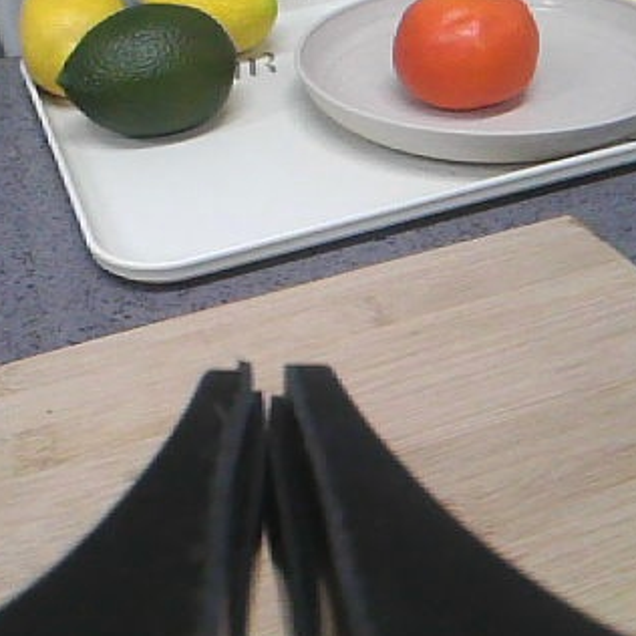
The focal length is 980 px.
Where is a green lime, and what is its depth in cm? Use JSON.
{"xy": [151, 73], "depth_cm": 46.4}
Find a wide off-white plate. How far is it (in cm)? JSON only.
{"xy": [616, 63], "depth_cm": 53.4}
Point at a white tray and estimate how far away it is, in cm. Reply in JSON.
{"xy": [272, 180], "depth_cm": 46.0}
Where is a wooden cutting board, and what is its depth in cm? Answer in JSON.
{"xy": [558, 401], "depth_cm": 30.6}
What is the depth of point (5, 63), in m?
0.607
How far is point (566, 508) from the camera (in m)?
0.271
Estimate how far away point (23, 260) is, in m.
0.418
